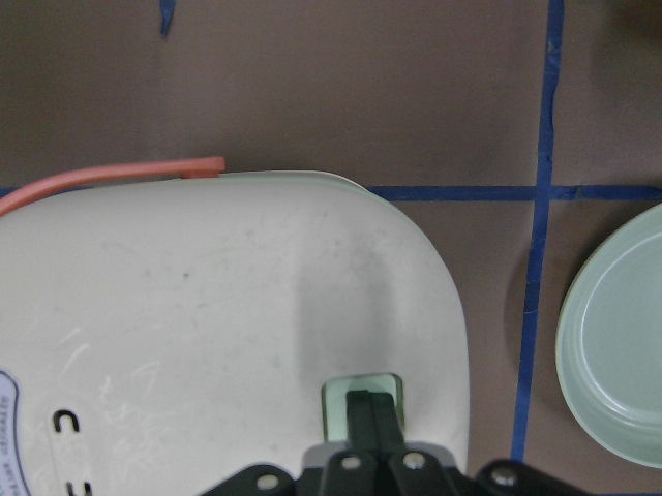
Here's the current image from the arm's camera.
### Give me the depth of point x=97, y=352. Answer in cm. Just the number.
14.3

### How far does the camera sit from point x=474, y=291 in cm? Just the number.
33.6

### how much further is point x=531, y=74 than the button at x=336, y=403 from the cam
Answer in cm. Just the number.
15.6

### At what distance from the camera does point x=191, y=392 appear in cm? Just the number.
14.7

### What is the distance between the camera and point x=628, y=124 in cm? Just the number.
31.3

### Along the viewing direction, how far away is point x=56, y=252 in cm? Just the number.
14.2

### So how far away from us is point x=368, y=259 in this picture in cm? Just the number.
14.6

